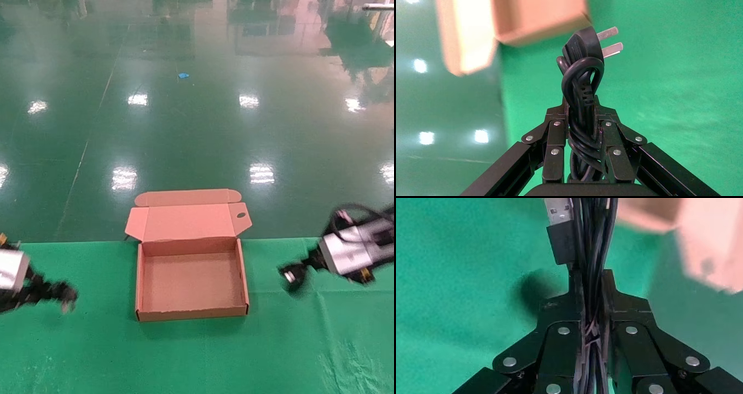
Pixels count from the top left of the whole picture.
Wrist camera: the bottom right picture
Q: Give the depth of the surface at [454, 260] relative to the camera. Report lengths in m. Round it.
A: 0.32 metres
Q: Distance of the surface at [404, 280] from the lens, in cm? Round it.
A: 31 centimetres
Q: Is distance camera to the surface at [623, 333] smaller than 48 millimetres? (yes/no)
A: no
